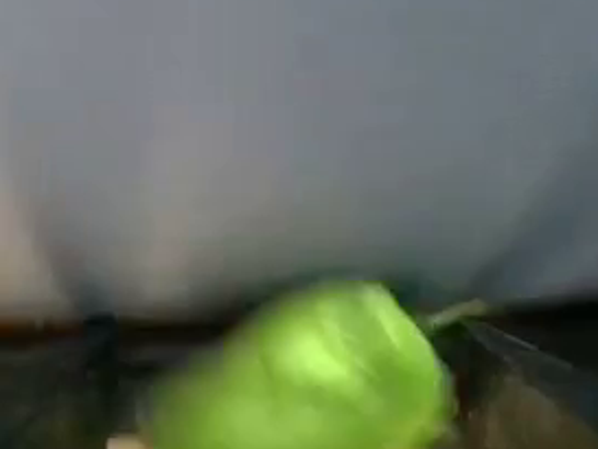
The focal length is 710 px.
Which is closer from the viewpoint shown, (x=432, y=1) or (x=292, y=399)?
(x=432, y=1)

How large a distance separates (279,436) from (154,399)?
2.0 centimetres

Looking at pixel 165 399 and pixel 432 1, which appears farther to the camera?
pixel 165 399

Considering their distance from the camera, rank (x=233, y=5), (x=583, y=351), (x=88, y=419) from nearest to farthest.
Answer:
(x=233, y=5) → (x=88, y=419) → (x=583, y=351)

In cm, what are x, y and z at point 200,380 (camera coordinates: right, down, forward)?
(-1.5, 2.3, 10.2)

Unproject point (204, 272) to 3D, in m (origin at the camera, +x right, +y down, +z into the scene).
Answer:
(-0.014, 0.007, 0.105)

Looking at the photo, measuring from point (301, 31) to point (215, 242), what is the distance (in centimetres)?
3.6

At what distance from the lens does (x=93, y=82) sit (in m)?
0.073

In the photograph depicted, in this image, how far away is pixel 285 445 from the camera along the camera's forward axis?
9.8 cm

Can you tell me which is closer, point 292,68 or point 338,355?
point 292,68

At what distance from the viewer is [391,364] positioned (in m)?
0.099

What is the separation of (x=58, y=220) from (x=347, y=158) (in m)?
0.038

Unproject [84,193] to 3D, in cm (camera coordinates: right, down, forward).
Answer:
(-2.7, -0.4, 8.6)

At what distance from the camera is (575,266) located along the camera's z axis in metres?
0.122

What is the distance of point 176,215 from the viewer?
93mm

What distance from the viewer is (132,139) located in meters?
0.080

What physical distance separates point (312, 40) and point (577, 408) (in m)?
0.047

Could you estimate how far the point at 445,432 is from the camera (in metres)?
0.109

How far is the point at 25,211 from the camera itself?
86 millimetres

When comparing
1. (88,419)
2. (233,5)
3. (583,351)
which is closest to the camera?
(233,5)

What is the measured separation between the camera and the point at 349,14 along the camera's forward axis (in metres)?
0.073

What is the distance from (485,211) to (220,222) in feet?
0.124

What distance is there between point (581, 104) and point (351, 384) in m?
0.045
